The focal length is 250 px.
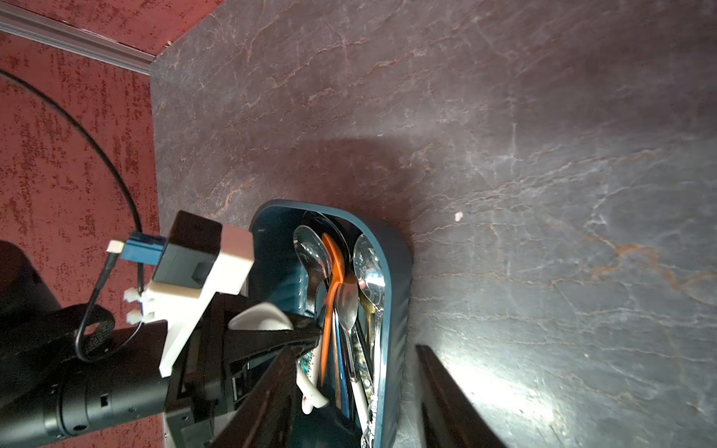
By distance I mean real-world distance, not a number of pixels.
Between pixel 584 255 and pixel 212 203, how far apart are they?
0.474 metres

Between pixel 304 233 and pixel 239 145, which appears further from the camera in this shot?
pixel 239 145

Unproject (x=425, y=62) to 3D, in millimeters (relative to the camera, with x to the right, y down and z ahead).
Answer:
(58, -119, 204)

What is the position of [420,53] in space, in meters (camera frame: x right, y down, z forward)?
(0.055, -0.127, 0.206)

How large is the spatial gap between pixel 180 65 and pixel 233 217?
30.0 cm

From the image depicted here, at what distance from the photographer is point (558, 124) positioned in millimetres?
159

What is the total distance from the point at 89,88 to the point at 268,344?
66.9cm

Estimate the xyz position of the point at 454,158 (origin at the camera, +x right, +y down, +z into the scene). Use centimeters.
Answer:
(7.8, -4.4, 19.7)

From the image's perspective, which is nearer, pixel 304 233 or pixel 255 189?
pixel 304 233

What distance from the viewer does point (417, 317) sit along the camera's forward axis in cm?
22.4

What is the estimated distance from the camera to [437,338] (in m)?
0.215

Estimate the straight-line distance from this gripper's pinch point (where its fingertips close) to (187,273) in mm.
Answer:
105

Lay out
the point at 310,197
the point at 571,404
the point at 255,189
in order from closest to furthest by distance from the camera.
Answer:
1. the point at 571,404
2. the point at 310,197
3. the point at 255,189

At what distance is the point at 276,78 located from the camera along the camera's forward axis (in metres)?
0.310

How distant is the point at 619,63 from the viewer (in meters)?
0.141

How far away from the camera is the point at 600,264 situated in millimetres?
152

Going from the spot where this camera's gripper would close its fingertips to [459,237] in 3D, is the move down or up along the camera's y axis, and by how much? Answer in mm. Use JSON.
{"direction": "up", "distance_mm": 37}

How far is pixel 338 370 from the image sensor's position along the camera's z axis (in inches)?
10.23

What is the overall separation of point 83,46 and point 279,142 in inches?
20.46

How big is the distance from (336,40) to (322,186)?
138mm

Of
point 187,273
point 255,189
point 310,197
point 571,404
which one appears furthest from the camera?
point 255,189

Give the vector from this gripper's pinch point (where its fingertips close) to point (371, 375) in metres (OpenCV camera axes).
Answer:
(0.015, 0.081, 0.132)

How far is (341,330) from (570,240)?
0.622ft

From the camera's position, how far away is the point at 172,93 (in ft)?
1.615

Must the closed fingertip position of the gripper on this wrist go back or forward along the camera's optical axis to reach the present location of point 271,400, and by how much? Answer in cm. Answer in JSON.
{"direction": "back", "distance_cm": 2.3}

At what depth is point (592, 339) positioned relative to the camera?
0.515 ft

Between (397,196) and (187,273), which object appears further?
(397,196)
